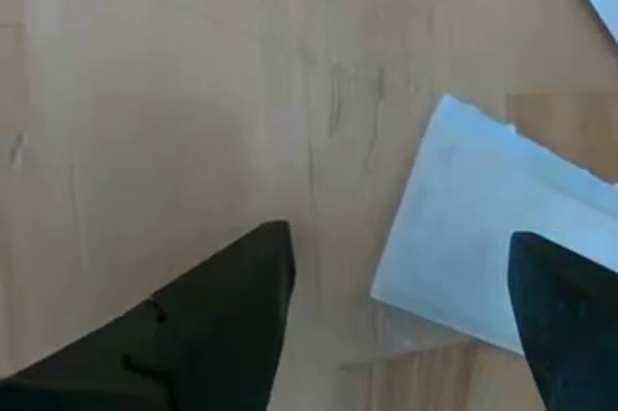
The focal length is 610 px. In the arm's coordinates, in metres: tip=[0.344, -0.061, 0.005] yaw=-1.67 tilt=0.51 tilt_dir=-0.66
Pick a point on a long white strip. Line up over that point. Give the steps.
Long white strip: pixel (494, 188)
Spot straight below the gripper: (388, 254)
Offset right in the image ≈ 0.022 m
Offset up in the image ≈ 0.012 m
Image right, in the arm's axes = (cos(yaw), sin(yaw)) = (cos(-1.67), sin(-1.67)) = (-0.099, -0.995)
Image up, in the arm's axes = (-sin(yaw), cos(yaw)) = (0.995, -0.099)
Move = offset right × image right + offset up × image up = 0.022 × (-0.099, -0.995) + 0.012 × (0.995, -0.099) = (0.010, -0.023) m
New position = tip + move = (0.344, -0.061) + (0.010, -0.023) = (0.354, -0.084) m
Distance to move = √(0.010² + (-0.023)²) = 0.025 m
Lined up already (within 0.02 m)? 0.025 ≥ 0.02, so no
